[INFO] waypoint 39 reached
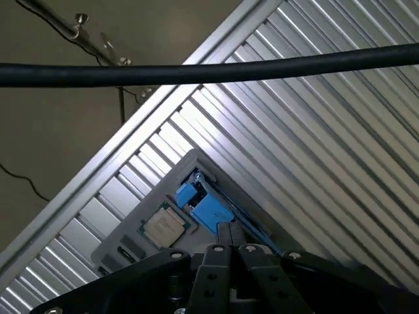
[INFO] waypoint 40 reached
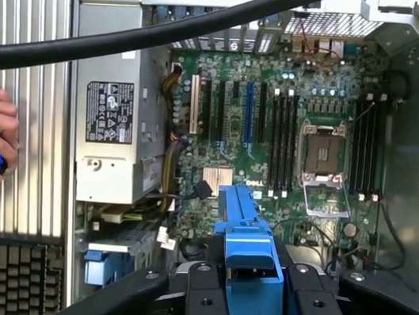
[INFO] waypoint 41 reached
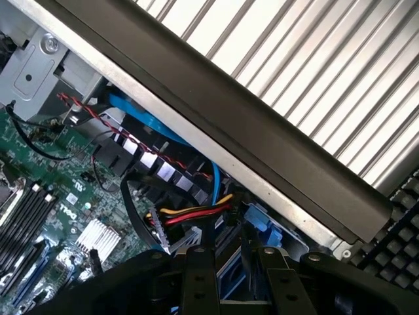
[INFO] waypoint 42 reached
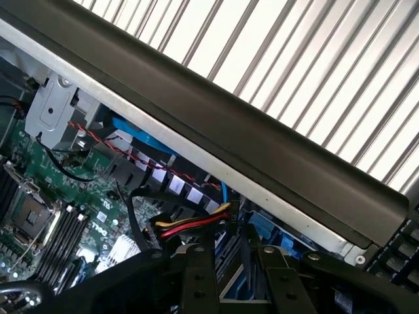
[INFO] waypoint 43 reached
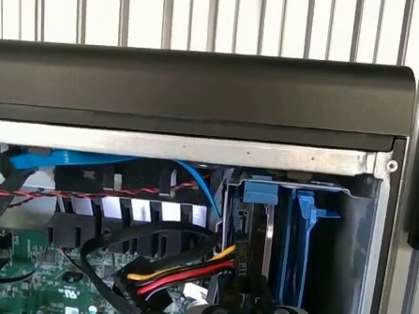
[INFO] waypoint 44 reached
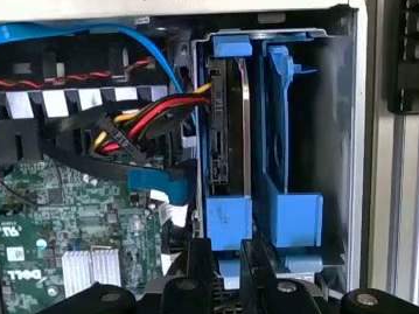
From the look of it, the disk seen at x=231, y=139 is 8.5 inches from the camera.
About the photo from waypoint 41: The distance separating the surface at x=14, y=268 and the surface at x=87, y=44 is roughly 13.7 inches.
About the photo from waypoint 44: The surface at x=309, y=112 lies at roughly 10.5 inches from the camera.
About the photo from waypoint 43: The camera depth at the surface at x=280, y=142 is 6.4 inches.
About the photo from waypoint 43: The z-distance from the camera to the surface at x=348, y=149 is 6.3 inches.
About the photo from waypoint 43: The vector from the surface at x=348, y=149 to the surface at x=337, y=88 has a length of 1.0 inches.
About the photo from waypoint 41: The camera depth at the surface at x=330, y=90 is 12.7 inches.
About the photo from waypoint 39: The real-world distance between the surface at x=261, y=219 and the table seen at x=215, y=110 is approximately 6.2 inches.
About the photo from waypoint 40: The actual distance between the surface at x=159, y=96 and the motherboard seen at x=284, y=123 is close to 7.4 inches.
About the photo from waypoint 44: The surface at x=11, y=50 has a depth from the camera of 9.6 inches.
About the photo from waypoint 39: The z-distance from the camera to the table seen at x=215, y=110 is 13.4 inches.
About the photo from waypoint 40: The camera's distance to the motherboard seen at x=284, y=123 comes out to 18.4 inches.
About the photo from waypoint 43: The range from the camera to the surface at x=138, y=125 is 6.6 inches.
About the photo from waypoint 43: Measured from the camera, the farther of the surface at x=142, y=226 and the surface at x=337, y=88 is the surface at x=142, y=226.
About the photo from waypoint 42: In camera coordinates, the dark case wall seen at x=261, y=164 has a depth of 6.0 inches.
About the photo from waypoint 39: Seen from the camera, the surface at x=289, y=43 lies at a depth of 13.3 inches.
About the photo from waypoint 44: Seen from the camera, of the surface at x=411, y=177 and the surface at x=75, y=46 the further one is the surface at x=411, y=177.
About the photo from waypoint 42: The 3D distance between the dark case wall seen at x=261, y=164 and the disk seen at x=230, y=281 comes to 3.6 inches.
